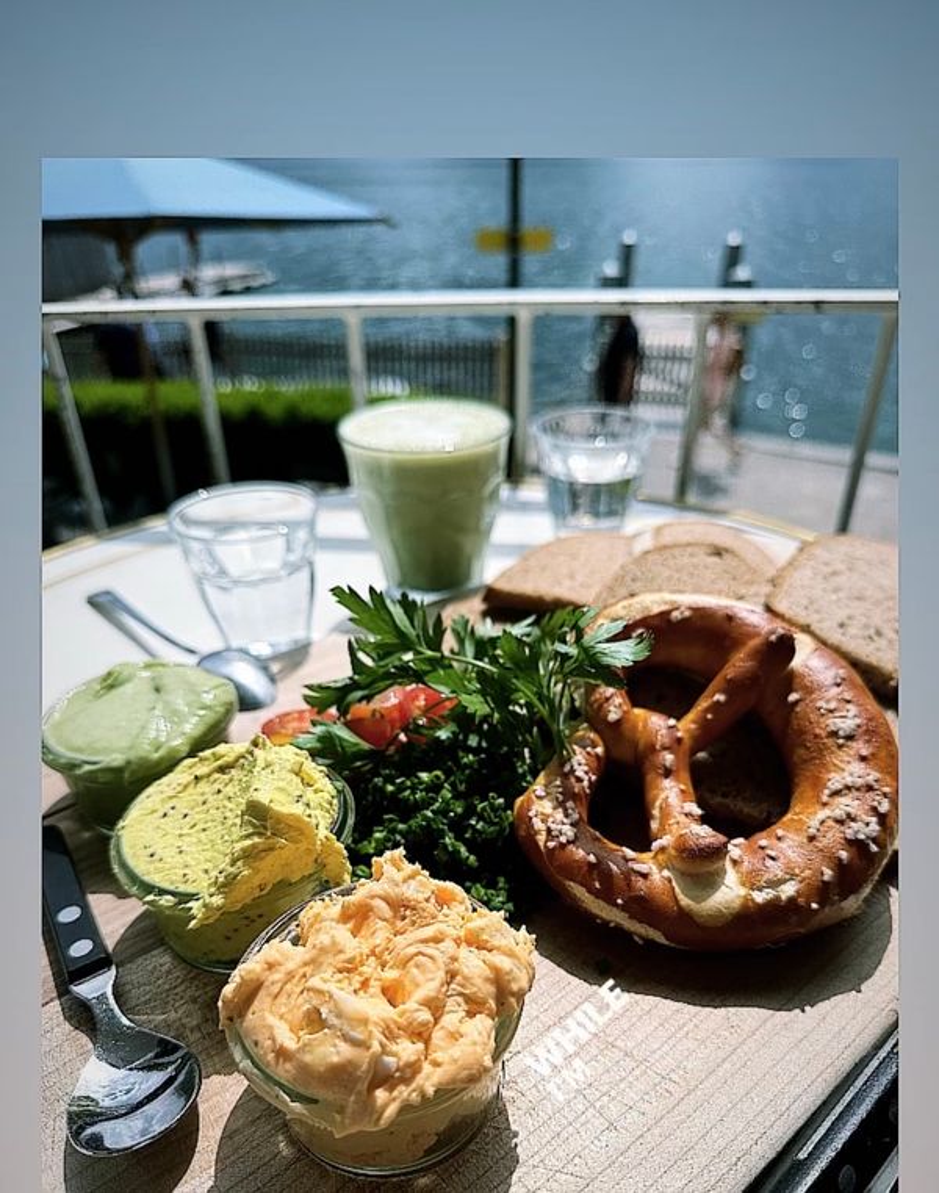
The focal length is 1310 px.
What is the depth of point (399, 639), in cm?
50.5
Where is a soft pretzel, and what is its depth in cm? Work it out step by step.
Position in the image: (687, 846)
Edge pixels: (559, 890), (869, 695)
Span in the image = sqrt((869 - 559)**2 + (890 - 695)**2) = 366 px
True span ~ 13.1 cm
Depth = focal length * true span / span in the image = 1310 * 13.1 / 366 = 46.9 cm
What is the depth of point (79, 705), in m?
0.52
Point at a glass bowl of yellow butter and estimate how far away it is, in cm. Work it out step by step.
Position in the image: (366, 1040)
Edge pixels: (241, 962), (489, 1115)
Span in the image = sqrt((489 - 241)**2 + (1115 - 962)**2) = 291 px
True span ~ 7.8 cm
Depth = focal length * true span / span in the image = 1310 * 7.8 / 291 = 35.1 cm
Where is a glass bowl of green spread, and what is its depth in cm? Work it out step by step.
Position in the image: (233, 846)
Edge pixels: (143, 902), (340, 780)
Span in the image = sqrt((340 - 143)**2 + (902 - 780)**2) = 232 px
True span ~ 7.7 cm
Depth = focal length * true span / span in the image = 1310 * 7.7 / 232 = 43.5 cm
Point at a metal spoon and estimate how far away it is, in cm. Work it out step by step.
Position in the image: (121, 1048)
Edge pixels: (46, 825), (146, 1142)
Span in the image = sqrt((146 - 46)**2 + (1142 - 825)**2) = 332 px
True span ~ 10.3 cm
Depth = focal length * true span / span in the image = 1310 * 10.3 / 332 = 40.6 cm
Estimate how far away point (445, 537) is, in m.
0.68
